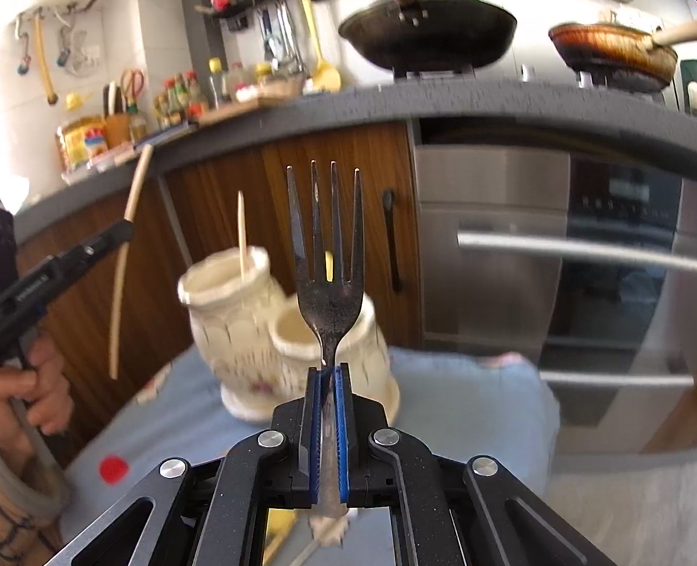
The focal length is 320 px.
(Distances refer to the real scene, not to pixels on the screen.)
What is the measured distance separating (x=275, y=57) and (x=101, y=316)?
88.1cm

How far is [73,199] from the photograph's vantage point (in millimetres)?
341

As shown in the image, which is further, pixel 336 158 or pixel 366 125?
pixel 336 158

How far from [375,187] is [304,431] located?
1.215ft

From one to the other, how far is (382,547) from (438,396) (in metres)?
0.15

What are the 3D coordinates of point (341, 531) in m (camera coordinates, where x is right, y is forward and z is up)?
(-0.002, 0.184, -0.185)

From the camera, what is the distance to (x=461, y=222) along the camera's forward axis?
15.28 inches

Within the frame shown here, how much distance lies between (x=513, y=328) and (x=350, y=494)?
1.463 feet

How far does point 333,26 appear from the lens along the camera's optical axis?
0.74 m

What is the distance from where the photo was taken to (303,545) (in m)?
0.17

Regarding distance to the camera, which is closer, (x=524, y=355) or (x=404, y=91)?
(x=404, y=91)

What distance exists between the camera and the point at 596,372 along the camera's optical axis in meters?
0.38

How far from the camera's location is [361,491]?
0.209 ft

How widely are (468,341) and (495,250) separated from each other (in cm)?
18.5

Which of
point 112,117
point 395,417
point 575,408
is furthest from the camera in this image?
point 112,117

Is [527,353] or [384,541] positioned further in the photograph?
[527,353]

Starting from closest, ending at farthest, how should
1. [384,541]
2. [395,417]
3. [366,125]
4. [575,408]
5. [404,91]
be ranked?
1. [384,541]
2. [395,417]
3. [404,91]
4. [366,125]
5. [575,408]

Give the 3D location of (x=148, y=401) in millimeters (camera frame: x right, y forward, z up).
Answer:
(-250, 320, -147)

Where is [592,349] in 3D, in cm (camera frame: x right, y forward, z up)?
(41.8, 41.3, -10.6)

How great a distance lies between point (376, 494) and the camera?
6.4cm

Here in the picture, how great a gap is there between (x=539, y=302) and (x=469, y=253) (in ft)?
0.42

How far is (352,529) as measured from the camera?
185 mm

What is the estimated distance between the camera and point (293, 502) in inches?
2.50
